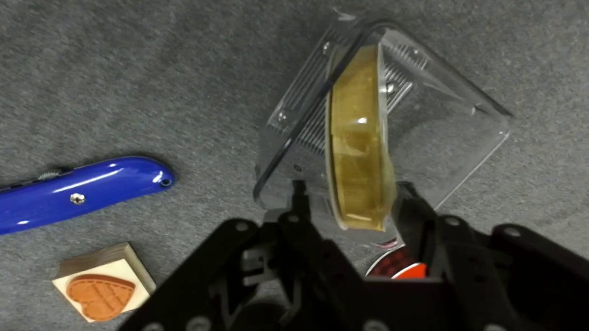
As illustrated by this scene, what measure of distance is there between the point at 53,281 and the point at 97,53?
0.549 feet

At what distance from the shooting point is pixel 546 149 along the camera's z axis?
1.027 feet

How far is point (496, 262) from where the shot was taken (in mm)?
111

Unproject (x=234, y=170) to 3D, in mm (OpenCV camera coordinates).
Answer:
(-45, 3, 250)

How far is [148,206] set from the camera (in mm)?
250

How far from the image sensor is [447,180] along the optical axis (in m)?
0.300

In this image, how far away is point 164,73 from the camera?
0.668 feet

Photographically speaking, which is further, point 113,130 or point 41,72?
point 113,130

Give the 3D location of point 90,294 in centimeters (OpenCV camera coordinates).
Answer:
(-15.0, 9.4, 24.8)

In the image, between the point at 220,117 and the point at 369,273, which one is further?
the point at 369,273

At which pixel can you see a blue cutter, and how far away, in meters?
(92, 193), 0.219 meters

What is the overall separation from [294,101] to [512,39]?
0.166m

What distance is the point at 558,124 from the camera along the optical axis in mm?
299

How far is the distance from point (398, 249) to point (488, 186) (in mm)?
104

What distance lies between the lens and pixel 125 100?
0.679 feet

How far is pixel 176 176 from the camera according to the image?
9.54 inches

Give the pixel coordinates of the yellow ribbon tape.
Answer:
(358,152)

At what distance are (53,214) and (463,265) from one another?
0.241 metres

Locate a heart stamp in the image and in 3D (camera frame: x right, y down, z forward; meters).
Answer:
(101, 294), at (-0.144, 0.095, 0.250)

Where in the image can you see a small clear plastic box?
[441,133]

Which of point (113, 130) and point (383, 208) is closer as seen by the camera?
point (383, 208)
